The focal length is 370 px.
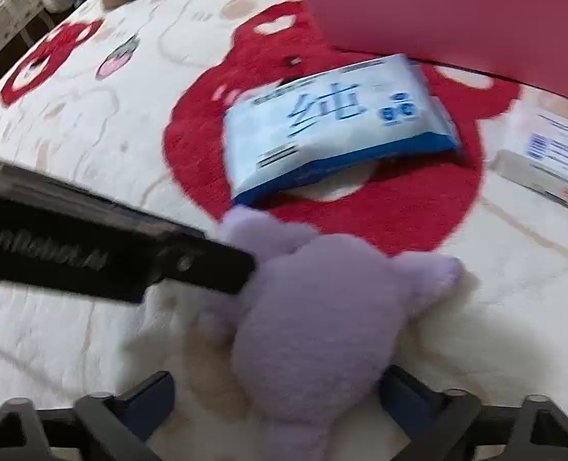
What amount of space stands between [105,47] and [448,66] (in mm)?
436

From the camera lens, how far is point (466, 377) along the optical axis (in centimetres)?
12.1

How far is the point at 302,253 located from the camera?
0.454 ft

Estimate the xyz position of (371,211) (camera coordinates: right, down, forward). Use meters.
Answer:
(0.041, -0.010, 0.175)

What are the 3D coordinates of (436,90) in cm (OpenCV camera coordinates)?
(8.9, -8.6, 20.0)

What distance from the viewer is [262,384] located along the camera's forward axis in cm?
12.0

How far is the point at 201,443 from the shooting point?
13.7cm

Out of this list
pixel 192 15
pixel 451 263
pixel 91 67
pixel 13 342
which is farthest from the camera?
pixel 91 67

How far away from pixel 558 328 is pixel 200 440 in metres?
0.156

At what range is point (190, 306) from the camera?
17.5cm

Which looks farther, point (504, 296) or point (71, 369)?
point (71, 369)

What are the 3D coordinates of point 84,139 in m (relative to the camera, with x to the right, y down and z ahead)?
(-0.180, -0.090, 0.307)

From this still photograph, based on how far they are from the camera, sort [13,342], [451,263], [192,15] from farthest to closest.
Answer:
[192,15]
[13,342]
[451,263]

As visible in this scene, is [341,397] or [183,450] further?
[183,450]

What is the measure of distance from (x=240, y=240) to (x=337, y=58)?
0.520 ft

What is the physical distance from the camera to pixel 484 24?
0.164 meters

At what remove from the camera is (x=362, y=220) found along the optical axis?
174mm

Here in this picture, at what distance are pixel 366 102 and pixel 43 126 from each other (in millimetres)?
377

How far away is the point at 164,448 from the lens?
0.450ft

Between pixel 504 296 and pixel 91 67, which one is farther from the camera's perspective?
pixel 91 67

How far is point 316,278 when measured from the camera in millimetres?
128

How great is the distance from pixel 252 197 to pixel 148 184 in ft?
0.264

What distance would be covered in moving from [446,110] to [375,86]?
0.138ft
